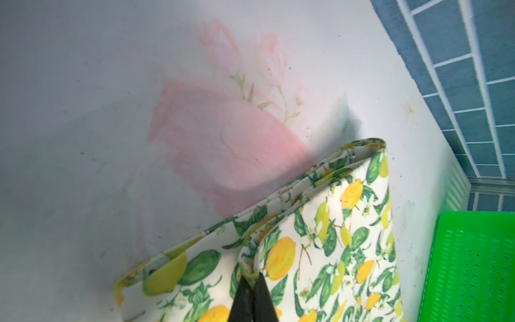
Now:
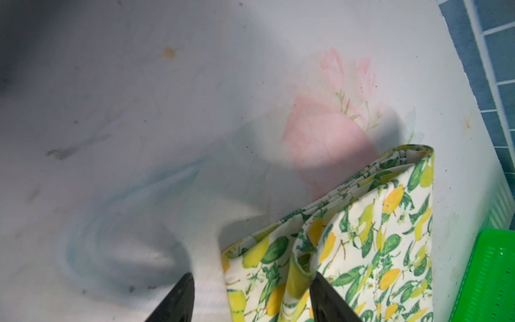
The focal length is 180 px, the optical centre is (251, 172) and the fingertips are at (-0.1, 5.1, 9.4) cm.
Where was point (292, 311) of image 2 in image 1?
out of view
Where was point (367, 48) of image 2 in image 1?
[270, 22]
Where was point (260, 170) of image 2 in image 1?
[116, 183]
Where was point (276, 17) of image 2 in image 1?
out of view
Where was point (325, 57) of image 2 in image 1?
[206, 30]
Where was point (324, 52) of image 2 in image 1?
[204, 24]
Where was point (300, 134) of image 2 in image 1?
[180, 130]
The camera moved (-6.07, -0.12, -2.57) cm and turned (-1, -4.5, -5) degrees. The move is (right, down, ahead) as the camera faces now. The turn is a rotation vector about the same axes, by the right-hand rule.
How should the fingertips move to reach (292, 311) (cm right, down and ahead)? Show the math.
Same point in image 1: out of view, so can't triangulate
Estimated depth ~ 10.3 cm
Right of the camera ~ 2.3 cm
Down from the camera ~ 7.4 cm
Offset = (right, down, depth) - fingertips = (2.3, 7.4, 10.3) - (-0.1, 5.1, 9.4) = (2.4, 2.3, 0.9) cm
Between the fingers? no
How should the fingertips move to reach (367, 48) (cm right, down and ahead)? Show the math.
Same point in image 1: (270, 22)
Lens distortion: small
With the camera's turn undone = (270, 22) rotated by (1, 4.5, 5) degrees = (298, 17)
Disparity in x = 298 - 367 = -69 px
Pixels from centre = 298 - 251 = 47 px
Depth = (focal length * move right - pixels from centre * move ahead) / disparity = (180 * (-6.07) - 47 * (-2.57)) / (-69) = (-1092.6 - (-120.79)) / (-69) = -971.81 / (-69) = 14.1 cm
Right of the camera ~ 9.1 cm
Down from the camera ~ -9.1 cm
Offset = (right, down, depth) - fingertips = (9.1, -9.1, 14.1) - (-0.1, 5.1, 9.4) = (9.2, -14.2, 4.7) cm
Between the fingers? no
